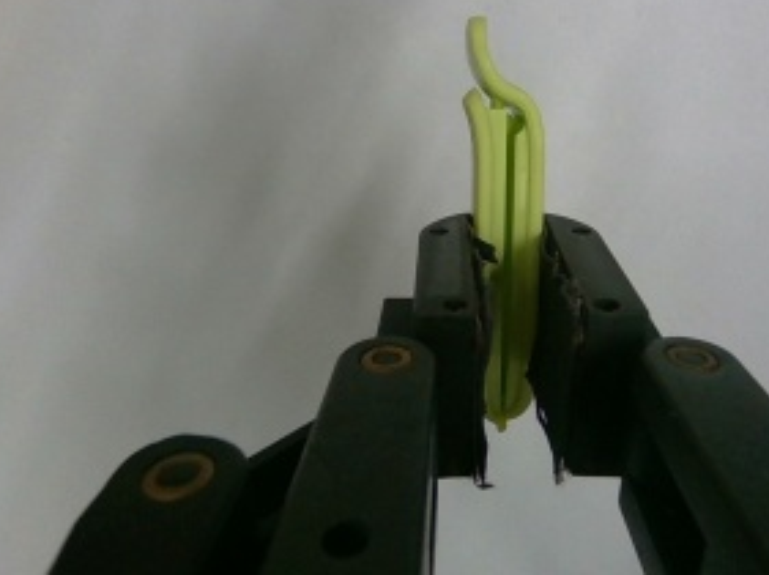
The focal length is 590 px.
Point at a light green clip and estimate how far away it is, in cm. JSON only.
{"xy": [507, 130], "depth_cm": 9.3}
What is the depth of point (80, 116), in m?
0.167
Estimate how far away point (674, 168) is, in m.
0.168
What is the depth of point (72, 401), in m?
0.175
